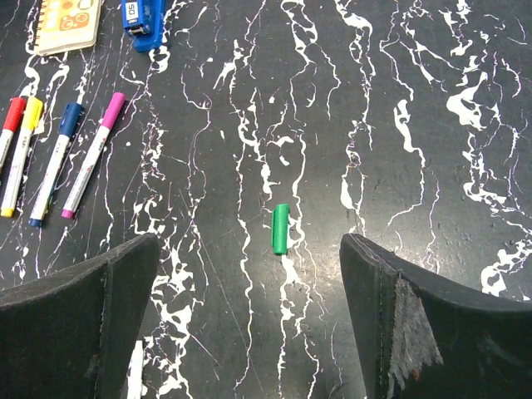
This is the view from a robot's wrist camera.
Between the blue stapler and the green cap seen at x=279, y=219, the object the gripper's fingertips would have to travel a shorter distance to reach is the green cap.
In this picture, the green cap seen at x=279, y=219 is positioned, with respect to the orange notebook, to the right.
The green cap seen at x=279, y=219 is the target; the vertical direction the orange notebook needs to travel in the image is down.
